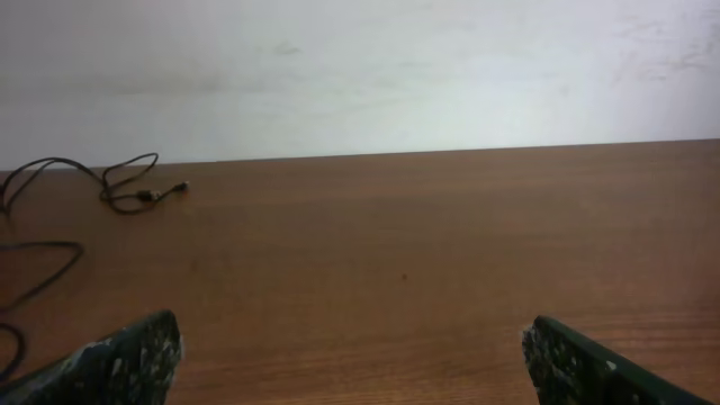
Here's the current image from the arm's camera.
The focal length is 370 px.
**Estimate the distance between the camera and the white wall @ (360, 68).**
I'd estimate 56.3 centimeters.

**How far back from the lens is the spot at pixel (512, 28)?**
About 55.3 centimeters from the camera.

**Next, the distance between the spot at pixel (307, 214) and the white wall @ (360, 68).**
Around 25.1 centimeters, point to point.

